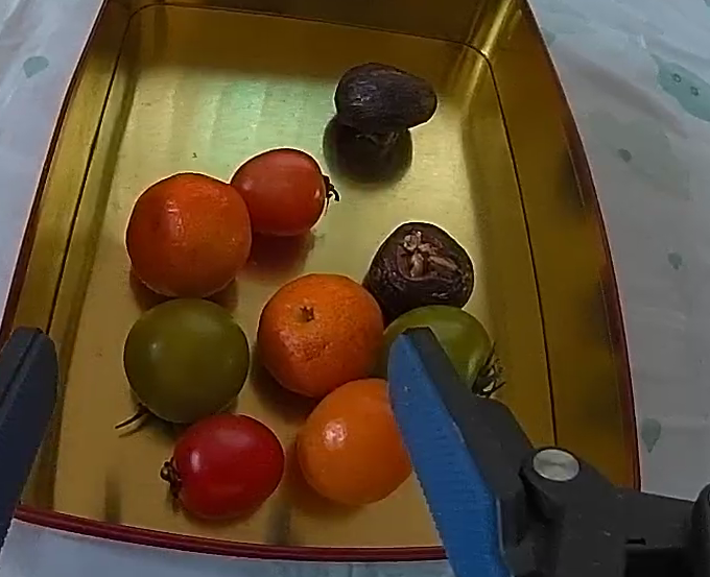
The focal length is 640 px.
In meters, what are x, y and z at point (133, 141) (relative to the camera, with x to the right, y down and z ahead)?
(-0.085, -0.056, 0.233)

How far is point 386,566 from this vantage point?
189 millimetres

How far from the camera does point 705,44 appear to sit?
37.5 cm

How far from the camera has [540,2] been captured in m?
0.343

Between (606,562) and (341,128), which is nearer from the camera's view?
(606,562)

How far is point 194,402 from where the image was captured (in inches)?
6.83

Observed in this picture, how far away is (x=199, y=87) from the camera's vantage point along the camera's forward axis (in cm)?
25.3

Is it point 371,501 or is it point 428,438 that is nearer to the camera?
point 428,438

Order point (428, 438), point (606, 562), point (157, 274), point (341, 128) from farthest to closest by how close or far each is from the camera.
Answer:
point (341, 128) → point (157, 274) → point (428, 438) → point (606, 562)

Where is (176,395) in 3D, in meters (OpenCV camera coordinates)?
(-0.048, 0.031, 0.171)

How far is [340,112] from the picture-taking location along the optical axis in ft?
0.810

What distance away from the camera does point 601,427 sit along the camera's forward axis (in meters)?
0.189

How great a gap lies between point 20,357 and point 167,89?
181mm

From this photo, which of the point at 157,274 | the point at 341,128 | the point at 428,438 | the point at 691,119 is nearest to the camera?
the point at 428,438

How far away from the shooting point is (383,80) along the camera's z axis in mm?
242

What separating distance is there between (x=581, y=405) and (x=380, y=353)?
72 mm

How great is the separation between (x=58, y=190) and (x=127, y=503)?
9.9 cm

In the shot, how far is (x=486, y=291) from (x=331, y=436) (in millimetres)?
98

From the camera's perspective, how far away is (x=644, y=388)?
239 millimetres

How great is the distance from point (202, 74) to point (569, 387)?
0.193 m

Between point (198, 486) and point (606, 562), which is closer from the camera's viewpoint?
point (606, 562)

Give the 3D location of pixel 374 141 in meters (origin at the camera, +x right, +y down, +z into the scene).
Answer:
(0.009, -0.060, 0.262)

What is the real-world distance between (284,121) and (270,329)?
104mm
